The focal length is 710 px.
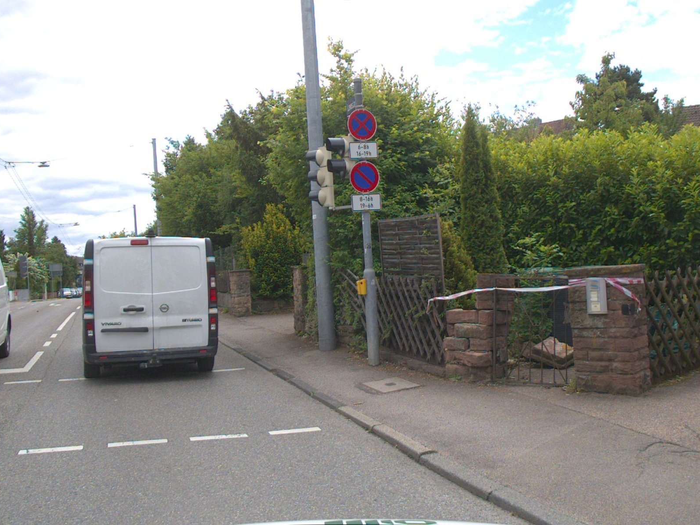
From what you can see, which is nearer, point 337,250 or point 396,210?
point 396,210

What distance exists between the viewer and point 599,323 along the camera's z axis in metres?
7.07

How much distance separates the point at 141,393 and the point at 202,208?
739 inches

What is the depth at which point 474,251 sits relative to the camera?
9.97 meters

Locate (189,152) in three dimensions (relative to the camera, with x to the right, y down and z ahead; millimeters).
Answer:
(-7634, -4995, 33481)

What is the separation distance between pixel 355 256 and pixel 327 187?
2.10m

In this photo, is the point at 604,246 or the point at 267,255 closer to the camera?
the point at 604,246

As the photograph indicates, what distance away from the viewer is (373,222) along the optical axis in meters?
10.9

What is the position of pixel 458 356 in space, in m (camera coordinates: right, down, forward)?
(1.27, 1.04, 8.24)

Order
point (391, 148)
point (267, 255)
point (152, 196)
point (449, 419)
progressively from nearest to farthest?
point (449, 419), point (391, 148), point (267, 255), point (152, 196)

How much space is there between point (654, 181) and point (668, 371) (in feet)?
13.5

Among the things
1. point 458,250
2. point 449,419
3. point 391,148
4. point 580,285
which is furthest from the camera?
point 391,148

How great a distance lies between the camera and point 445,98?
1358 centimetres

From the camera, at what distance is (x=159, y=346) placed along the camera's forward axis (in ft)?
30.4

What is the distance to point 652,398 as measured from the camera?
22.0ft

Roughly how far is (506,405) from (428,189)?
13.5 feet

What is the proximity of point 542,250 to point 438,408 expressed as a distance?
5092mm

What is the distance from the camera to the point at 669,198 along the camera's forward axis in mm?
10131

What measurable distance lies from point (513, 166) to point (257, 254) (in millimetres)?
10652

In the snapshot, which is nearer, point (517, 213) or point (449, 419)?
point (449, 419)

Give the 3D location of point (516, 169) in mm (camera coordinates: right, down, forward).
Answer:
(2696, -1430, 11431)

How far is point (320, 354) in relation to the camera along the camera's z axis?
11.0 meters

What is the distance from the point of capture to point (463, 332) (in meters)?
8.16
